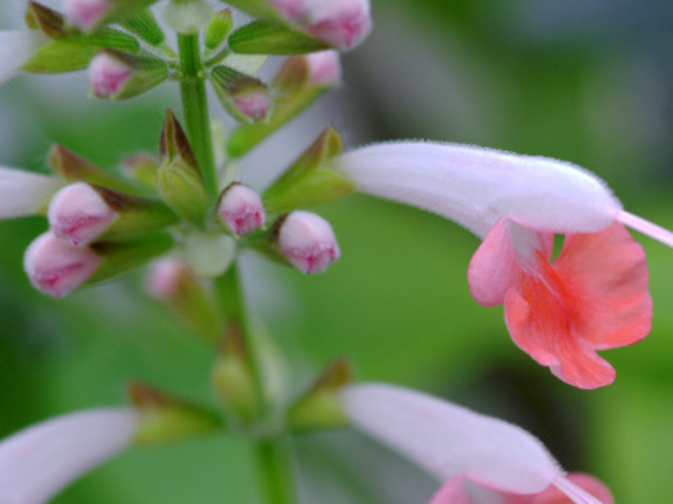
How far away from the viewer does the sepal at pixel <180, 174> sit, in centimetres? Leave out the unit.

11.8

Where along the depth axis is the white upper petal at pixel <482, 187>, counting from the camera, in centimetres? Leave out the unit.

12.3

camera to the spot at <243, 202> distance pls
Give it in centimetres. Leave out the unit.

11.7

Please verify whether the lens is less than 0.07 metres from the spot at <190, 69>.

no

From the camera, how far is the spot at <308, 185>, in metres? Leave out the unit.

0.127

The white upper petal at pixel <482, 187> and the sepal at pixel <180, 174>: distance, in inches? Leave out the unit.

0.8

